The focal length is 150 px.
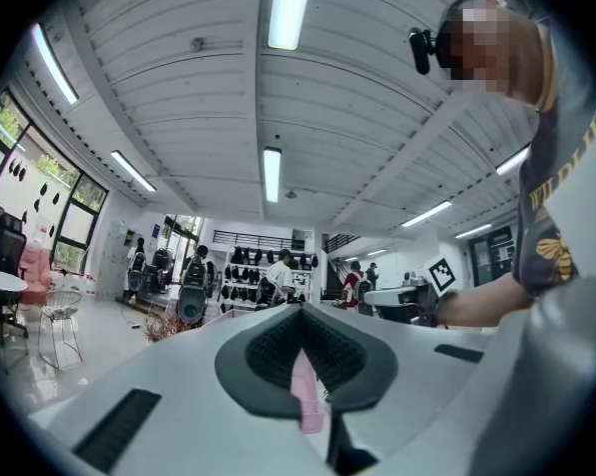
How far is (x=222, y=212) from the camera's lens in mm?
3901

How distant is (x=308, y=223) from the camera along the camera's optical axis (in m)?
4.120

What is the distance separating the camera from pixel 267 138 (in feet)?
5.657

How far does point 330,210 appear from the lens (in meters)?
3.576

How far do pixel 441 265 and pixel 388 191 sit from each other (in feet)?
9.618

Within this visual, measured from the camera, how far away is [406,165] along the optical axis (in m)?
1.625

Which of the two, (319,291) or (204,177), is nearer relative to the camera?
(204,177)

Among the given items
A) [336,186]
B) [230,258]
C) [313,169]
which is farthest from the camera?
[230,258]

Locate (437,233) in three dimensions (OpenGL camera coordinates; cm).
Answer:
(440.5, 12.0, -376.7)

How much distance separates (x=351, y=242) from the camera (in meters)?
6.136

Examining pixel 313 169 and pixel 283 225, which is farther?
pixel 283 225

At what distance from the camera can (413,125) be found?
4.107ft

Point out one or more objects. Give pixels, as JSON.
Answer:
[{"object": "organizer", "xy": [305, 394]}]

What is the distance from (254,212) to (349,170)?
105.62 inches

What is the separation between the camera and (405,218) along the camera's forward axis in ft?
11.765

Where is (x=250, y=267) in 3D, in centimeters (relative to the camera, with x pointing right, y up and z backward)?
(-96.8, -61.0, -301.3)

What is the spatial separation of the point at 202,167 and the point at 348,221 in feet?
12.078

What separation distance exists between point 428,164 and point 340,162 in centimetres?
142.1
